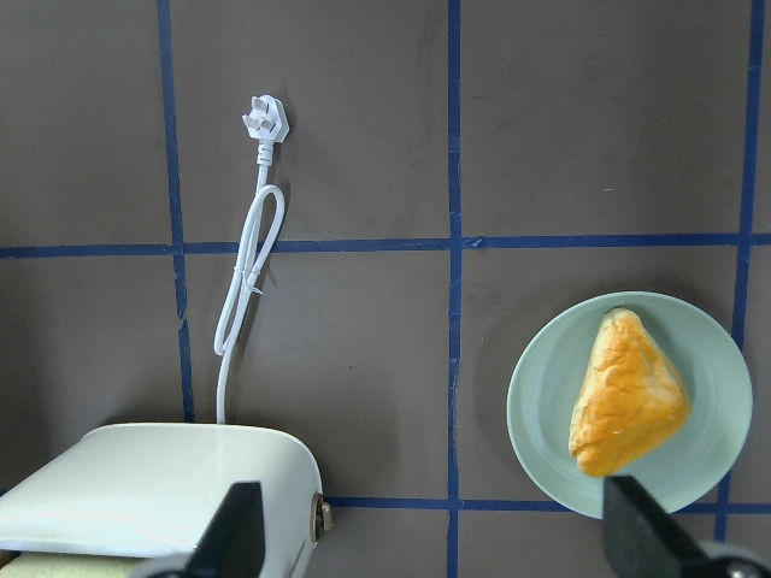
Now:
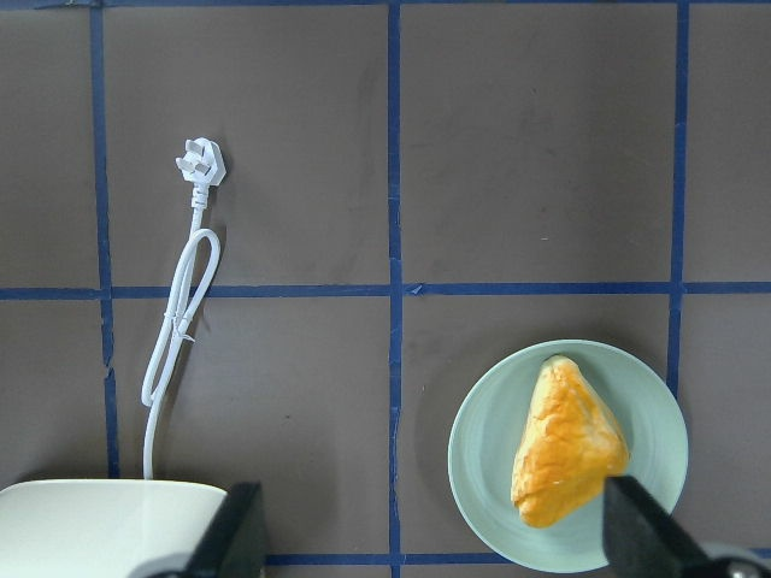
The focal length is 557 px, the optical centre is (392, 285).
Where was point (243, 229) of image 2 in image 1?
[307, 185]
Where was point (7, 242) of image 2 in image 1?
[86, 201]
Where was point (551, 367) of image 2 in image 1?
[612, 319]
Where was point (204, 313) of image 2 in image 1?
[270, 267]
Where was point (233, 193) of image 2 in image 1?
[296, 149]
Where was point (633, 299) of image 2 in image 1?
[698, 251]
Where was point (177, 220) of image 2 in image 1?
[244, 177]
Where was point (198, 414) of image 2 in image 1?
[266, 364]
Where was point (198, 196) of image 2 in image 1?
[263, 153]
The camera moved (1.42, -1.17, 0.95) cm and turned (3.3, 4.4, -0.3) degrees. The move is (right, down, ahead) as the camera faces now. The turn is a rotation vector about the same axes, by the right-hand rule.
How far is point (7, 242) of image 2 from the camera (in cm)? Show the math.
Match in image 1: (86, 201)
Lens distortion: small
Without the rotation = (86, 201) rotated by (-3.3, -4.4, 0.3) degrees = (31, 229)
Parallax in x = 31 - 7 = 24 px
Pixels from centre = 31 - 392 = -361 px
Depth = (focal length * move right - pixels from centre * move ahead) / parallax = (557 * 1.42 - (-361) * 0.95) / 24 = (790.94 - (-342.95)) / 24 = 1133.89 / 24 = 47.2 cm
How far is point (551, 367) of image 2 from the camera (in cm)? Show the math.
Match in image 1: (612, 319)
Lens distortion: small
Without the rotation = (612, 319) rotated by (-3.3, -4.4, 0.3) degrees = (565, 351)
Parallax in y = 351 - 367 = -16 px
Pixels from centre = 351 - 285 = 66 px
Depth = (focal length * move down - pixels from centre * move ahead) / parallax = (557 * (-1.17) - 66 * 0.95) / (-16) = (-651.69 - 62.7) / (-16) = -714.39 / (-16) = 44.6 cm
